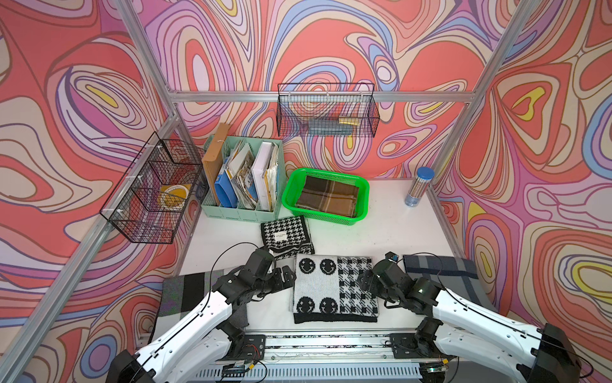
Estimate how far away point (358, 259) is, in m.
0.902
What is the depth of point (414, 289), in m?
0.585
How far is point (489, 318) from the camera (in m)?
0.481
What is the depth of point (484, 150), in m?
0.870
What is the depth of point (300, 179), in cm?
113.9
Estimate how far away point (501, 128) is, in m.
0.804
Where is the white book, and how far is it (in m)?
(265, 166), 0.906 m
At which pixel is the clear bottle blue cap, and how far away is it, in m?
(425, 174), 0.981 m
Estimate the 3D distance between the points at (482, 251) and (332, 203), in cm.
61.4
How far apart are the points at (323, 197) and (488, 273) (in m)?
0.703
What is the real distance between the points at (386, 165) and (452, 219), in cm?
39.6
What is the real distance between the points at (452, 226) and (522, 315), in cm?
43.2
